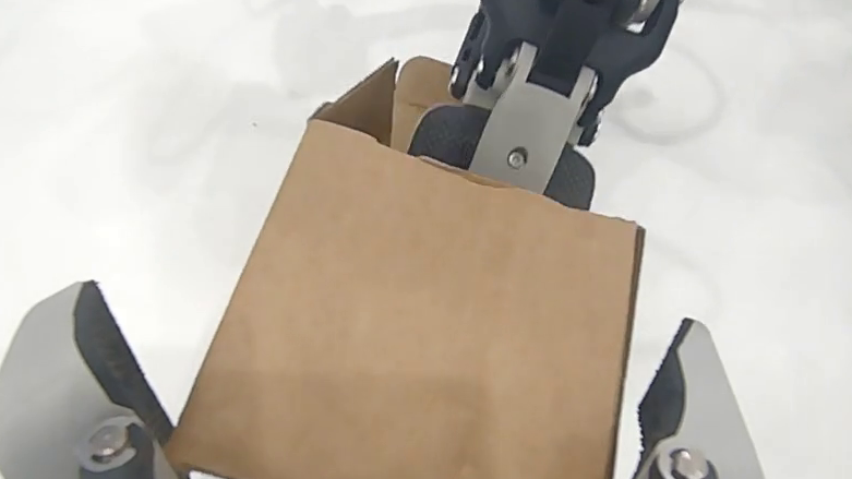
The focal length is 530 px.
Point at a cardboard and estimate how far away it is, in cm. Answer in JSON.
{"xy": [419, 351], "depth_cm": 10.6}
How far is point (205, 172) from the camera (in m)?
0.202
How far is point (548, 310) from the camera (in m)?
0.113
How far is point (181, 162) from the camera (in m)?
0.203
